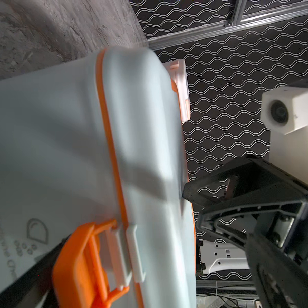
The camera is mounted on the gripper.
- fingertips to the embossed logo at <38, 234> along approach axis: 1.3 centimetres
- lateral gap to the ribbed orange latch at <84, 256>: left: 3.4 centimetres
- L/R of the embossed logo at <38, 234> w.r.t. gripper: left
- distance from camera to the ribbed orange latch at <84, 256>: 7.2 centimetres
